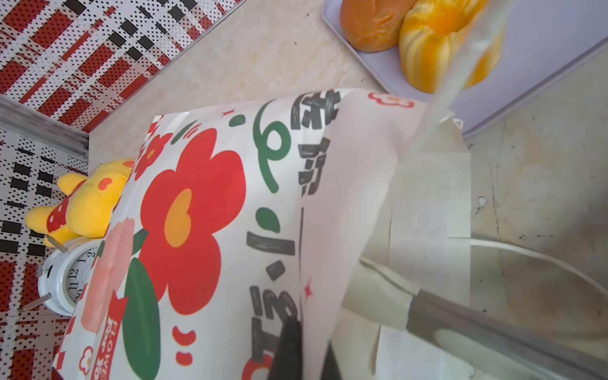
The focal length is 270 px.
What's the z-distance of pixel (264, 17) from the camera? about 41.9 cm
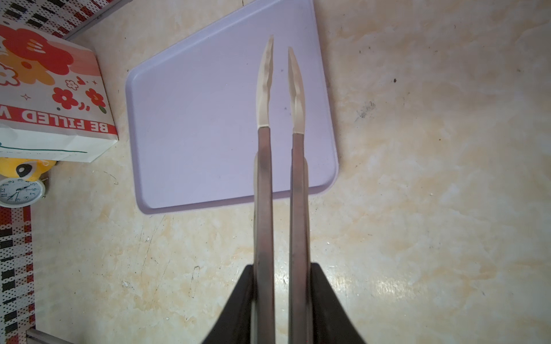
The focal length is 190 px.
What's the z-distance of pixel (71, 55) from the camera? about 37.9 cm
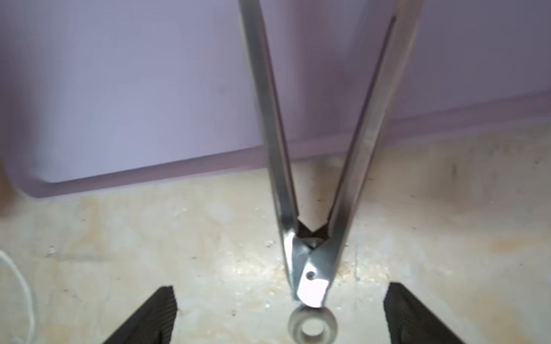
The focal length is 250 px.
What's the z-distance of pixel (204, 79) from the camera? about 14.9 cm
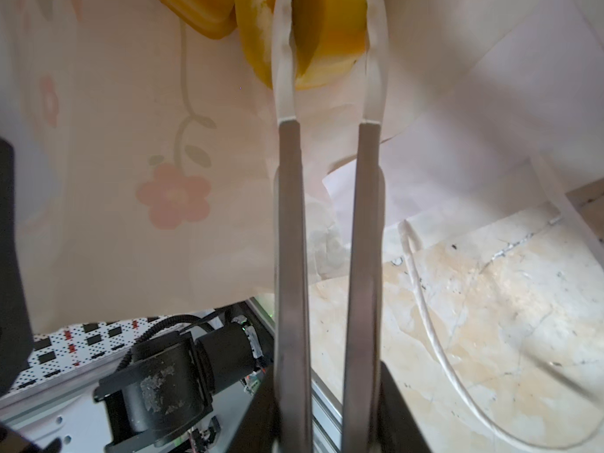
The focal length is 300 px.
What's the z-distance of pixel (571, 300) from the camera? about 11.8 cm
